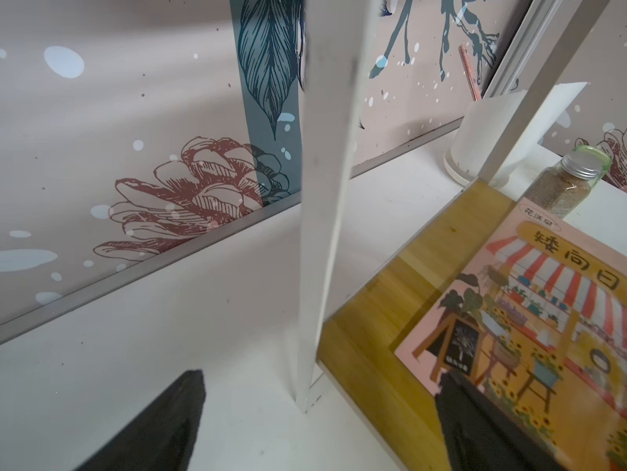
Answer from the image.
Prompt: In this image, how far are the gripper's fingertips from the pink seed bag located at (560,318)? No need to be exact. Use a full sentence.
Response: From the fingertips, the distance to the pink seed bag located at (560,318) comes to 15cm.

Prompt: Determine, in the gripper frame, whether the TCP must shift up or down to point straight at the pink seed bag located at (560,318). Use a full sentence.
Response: In the gripper's frame, pointing straight at the pink seed bag located at (560,318) requires the gripper to move down.

